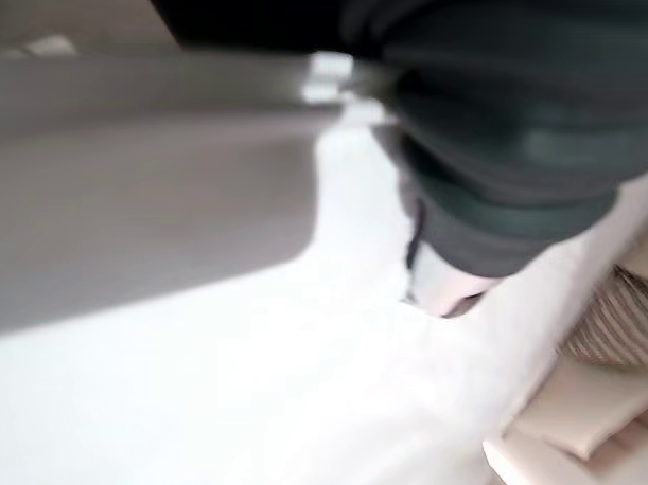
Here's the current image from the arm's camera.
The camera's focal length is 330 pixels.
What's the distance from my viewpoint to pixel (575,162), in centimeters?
7.7 centimeters
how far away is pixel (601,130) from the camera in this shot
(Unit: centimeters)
7.2 centimeters
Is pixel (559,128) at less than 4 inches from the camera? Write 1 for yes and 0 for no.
1
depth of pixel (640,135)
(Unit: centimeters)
8.4 centimeters
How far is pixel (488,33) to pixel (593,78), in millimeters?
21 millimeters
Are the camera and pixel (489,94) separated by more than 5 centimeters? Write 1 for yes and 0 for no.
1
